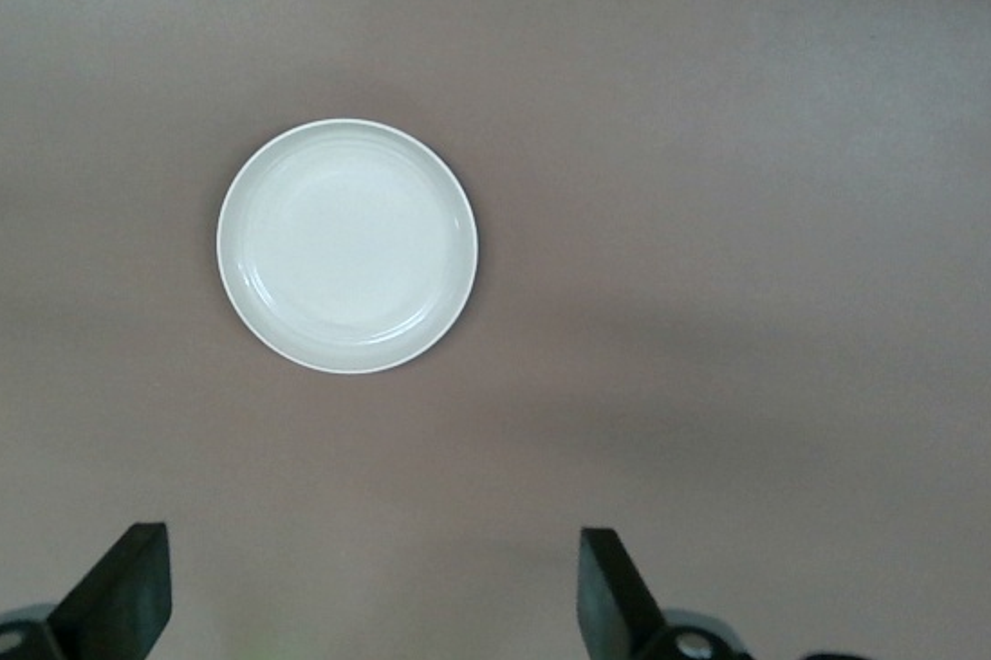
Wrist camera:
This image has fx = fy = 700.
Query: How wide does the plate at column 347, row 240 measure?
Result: Around 19.9 centimeters.
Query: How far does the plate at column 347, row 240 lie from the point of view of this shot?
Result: Around 55.2 centimeters.
